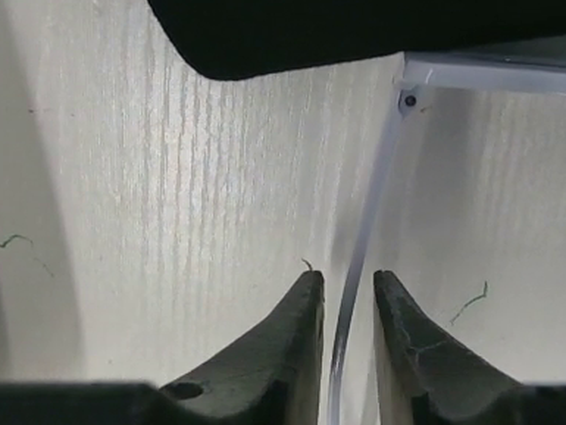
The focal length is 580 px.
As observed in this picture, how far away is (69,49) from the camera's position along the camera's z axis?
154 mm

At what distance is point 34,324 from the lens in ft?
0.623

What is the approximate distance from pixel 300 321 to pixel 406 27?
2.46 inches

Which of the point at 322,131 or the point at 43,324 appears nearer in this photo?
the point at 322,131

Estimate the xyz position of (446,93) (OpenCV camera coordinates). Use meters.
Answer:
(0.041, -0.030, 0.140)

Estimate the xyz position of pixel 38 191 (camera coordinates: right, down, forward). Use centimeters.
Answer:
(-6.8, -0.6, 17.1)

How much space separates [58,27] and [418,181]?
0.100 m

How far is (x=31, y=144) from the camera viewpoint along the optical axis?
0.166 m

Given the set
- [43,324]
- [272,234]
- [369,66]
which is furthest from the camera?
[43,324]

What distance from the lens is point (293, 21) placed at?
0.385 ft

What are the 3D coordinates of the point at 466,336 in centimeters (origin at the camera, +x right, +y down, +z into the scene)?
(5.5, 3.7, 16.5)

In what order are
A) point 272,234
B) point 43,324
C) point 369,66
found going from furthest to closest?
point 43,324
point 272,234
point 369,66

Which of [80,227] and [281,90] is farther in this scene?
[80,227]

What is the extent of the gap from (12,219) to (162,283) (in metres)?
0.046

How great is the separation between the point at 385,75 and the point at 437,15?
0.029m

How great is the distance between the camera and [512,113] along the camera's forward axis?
13.8 centimetres

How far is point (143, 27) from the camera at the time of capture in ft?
0.486

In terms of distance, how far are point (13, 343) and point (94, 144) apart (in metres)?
0.076

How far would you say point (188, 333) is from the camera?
0.181 metres

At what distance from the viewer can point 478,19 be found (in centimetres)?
11.2

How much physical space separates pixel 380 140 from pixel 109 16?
74 mm

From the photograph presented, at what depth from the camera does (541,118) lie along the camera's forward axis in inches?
5.41
